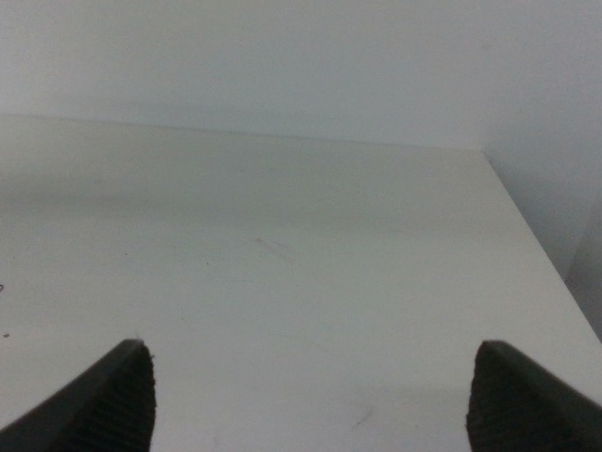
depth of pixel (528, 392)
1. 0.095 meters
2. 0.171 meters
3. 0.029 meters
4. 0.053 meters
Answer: 1
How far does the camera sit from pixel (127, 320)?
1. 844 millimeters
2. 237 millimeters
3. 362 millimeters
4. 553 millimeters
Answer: 3
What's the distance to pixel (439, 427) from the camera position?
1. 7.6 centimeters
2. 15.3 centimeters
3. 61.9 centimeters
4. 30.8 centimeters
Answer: 4
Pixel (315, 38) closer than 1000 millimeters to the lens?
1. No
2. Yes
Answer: 2
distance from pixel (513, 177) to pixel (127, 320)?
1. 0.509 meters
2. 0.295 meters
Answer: 1
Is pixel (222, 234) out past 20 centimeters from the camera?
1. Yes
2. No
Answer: 1
